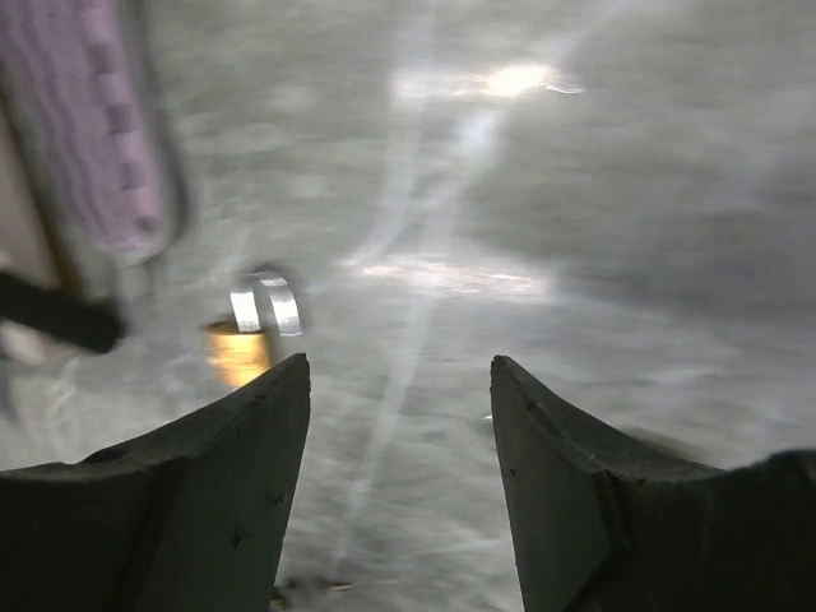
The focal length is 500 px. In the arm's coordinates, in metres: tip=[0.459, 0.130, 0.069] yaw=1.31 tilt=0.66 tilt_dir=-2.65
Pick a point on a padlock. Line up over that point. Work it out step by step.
Padlock: pixel (264, 306)
Going straight down, the gripper lands at: (470, 301)
Gap right in the image: about -0.109 m
Gap up in the image: about -0.024 m
Image right, in the arm's axes = (cos(yaw), sin(yaw)) = (cos(1.31), sin(1.31)) = (0.258, 0.966)
Image up, in the arm's axes = (-sin(yaw), cos(yaw)) = (-0.966, 0.258)
Move = gap right * image right + gap up * image up = -0.109 * (0.258, 0.966) + (-0.024) * (-0.966, 0.258) = (-0.005, -0.111) m
Target = tip + move = (0.459, 0.130) + (-0.005, -0.111) = (0.454, 0.019) m
Distance to move = sqrt((-0.005)^2 + (-0.111)^2) = 0.111 m
Lined up before moving (within 0.02 m)? 0.111 >= 0.02, so no
